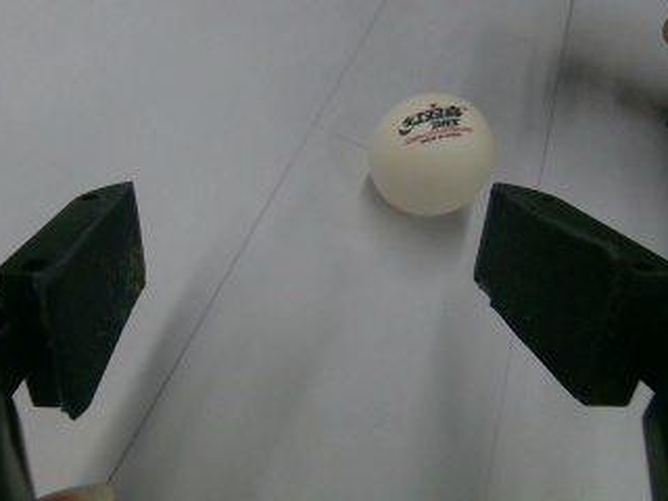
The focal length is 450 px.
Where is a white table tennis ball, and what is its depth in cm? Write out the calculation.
Location: (433, 138)
Edge pixels: (372, 153), (493, 153)
Size in pixels = 493 − 372 = 121 px
Actual size ≈ 3.6 cm
Depth = focal length × actual size ÷ size in pixels = 450 × 3.6 ÷ 121 = 13.4 cm
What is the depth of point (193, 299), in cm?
13.4
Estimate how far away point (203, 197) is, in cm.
15.2
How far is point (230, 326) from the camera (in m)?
0.13
